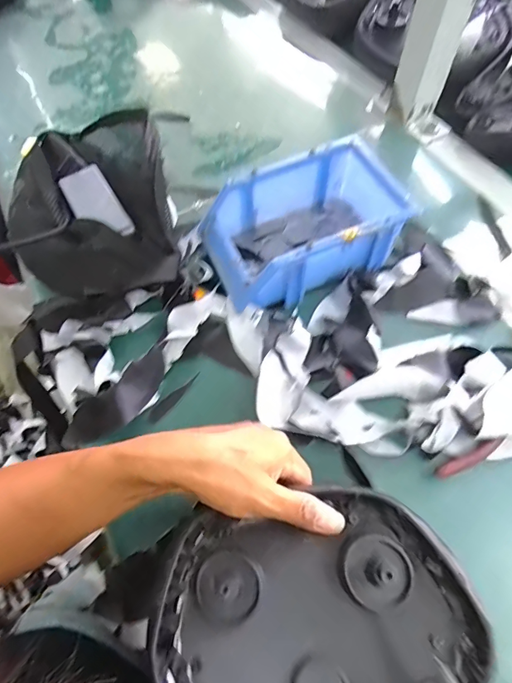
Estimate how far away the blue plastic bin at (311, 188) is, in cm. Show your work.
Edge pixels: (213, 268), (400, 183)
Physical size ≈ 20.5 cm
Size in the image = √((400 - 213)² + (268 - 183)²) = 205 px
Focal length ≈ 420 px
Depth = focal length × physical size / size in the image = 420 × 20.5 / 205 = 42.0 cm
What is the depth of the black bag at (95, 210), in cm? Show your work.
Edge pixels: (111, 112), (111, 294)
Physical size ≈ 20.0 cm
Size in the image = 294 - 112 = 182 px
Depth = focal length × physical size / size in the image = 420 × 20.0 / 182 = 46.2 cm
